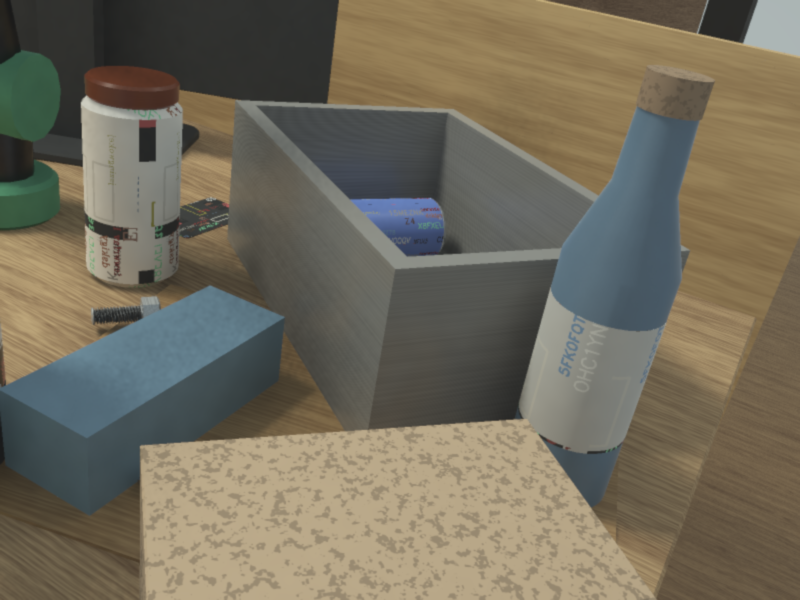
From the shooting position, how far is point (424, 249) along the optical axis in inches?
25.89

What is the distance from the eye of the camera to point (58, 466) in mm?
367

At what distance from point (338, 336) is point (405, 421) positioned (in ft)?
0.210

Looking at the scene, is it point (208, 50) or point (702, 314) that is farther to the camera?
point (208, 50)

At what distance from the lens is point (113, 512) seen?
373mm

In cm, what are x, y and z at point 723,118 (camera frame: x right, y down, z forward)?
(34.0, -19.1, 81.6)

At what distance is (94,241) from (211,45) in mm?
318

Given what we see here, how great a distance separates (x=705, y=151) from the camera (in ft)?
2.741

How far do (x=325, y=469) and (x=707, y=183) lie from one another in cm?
69.4

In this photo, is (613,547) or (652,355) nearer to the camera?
(613,547)

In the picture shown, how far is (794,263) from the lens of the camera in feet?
10.444

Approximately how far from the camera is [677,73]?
1.129 feet

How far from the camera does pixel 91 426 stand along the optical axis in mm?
355

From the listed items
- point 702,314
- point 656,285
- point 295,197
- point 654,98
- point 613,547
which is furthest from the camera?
point 702,314

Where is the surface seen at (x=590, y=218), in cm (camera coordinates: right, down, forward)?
(9.2, -3.9, 37.5)

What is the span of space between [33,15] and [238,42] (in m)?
0.207

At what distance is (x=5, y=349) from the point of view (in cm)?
47.9
